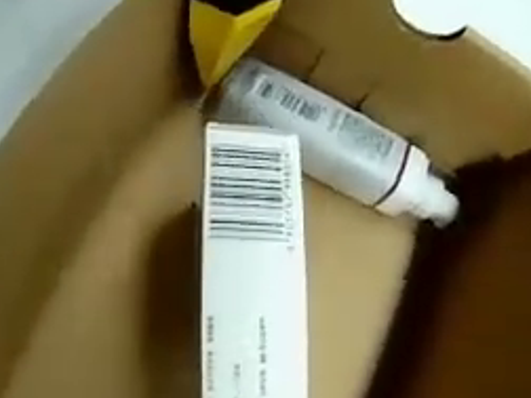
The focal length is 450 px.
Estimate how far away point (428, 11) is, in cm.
24.9
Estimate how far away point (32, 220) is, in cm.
11.7
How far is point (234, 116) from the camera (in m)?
0.175
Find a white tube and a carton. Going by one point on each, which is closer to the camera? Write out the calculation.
White tube: at (340, 142), depth ≈ 16.8 cm
Carton: at (251, 329), depth ≈ 11.0 cm
Depths: 11.0 < 16.8
Closer: carton
